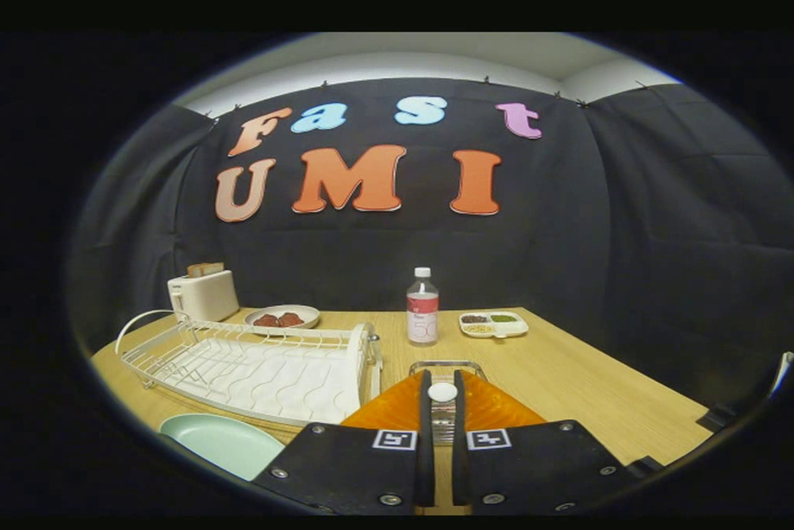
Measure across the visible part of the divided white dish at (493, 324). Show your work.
Real size ≈ 15.8 cm
Edges: (459, 324), (527, 324)
Size in pixels = 527 - 459 = 68 px
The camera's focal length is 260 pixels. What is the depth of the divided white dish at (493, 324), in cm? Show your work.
Distance = focal length * real size / size in pixels = 260 * 15.8 / 68 = 60.4 cm
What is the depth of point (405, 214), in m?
0.70
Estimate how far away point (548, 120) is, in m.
0.69
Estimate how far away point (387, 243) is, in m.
0.72
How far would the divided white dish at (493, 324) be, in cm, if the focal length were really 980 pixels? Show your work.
Distance = focal length * real size / size in pixels = 980 * 15.8 / 68 = 227.7 cm
